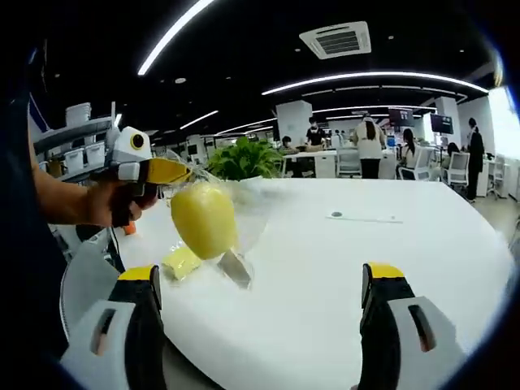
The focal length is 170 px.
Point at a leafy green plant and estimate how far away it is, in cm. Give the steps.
Position in the image: (244, 159)
Edge pixels: (243, 178), (247, 137)
Size in the image = √((247 - 243)² + (178 - 137)²) = 41 px
Real size ≈ 19.5 cm
Distance from the camera = focal length × real size / size in the image = 170 × 19.5 / 41 = 80.9 cm
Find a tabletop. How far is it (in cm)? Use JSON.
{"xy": [325, 275], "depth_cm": 30.9}
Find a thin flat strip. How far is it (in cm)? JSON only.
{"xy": [363, 217], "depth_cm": 51.1}
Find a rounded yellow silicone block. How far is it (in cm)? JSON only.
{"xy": [203, 219], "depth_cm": 15.2}
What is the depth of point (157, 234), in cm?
62.5
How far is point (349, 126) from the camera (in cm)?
527.9
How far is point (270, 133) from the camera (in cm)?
552.8
